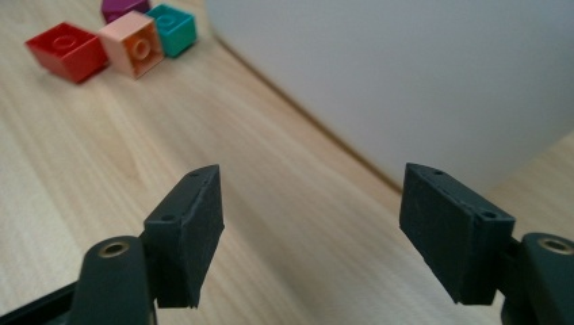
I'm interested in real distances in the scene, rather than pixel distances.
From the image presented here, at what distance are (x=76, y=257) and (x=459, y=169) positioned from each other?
18.2 cm

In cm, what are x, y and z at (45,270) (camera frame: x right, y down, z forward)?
(-11.0, 4.9, 13.3)

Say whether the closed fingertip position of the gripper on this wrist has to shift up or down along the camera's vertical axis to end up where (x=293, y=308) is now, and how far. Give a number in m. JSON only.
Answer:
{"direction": "down", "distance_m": 0.060}

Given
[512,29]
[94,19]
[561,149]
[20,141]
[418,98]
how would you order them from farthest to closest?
1. [94,19]
2. [561,149]
3. [20,141]
4. [418,98]
5. [512,29]

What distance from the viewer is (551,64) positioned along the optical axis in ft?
0.29

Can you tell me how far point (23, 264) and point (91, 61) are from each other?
0.442ft

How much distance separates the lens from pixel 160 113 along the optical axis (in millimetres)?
195

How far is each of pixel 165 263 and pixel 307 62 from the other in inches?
5.28

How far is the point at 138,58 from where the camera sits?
20.3 centimetres

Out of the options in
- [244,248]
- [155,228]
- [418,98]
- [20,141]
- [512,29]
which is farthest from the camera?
[20,141]

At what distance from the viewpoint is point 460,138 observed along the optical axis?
0.12m

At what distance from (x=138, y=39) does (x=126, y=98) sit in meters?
0.04

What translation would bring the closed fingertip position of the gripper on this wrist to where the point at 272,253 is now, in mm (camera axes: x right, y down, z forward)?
(-16, 39, 36)

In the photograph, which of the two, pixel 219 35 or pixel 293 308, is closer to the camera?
pixel 293 308

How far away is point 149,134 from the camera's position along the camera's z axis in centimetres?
18.3

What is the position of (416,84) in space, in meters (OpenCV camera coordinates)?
(0.054, -0.033, 0.123)

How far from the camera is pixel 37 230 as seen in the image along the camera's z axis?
143mm

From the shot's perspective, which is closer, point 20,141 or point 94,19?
point 20,141

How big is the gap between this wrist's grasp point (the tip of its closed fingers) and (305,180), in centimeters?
6.3

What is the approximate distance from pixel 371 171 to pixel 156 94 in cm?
15.4

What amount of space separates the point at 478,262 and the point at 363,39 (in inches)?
3.93

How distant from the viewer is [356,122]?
164 millimetres

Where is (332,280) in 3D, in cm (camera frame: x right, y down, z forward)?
(2.2, 5.8, 14.3)

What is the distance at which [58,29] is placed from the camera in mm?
200

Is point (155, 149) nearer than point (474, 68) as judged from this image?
No

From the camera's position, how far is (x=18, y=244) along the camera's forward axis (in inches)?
5.46

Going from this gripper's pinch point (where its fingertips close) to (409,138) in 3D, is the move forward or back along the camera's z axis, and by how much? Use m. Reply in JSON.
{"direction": "forward", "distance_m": 0.030}
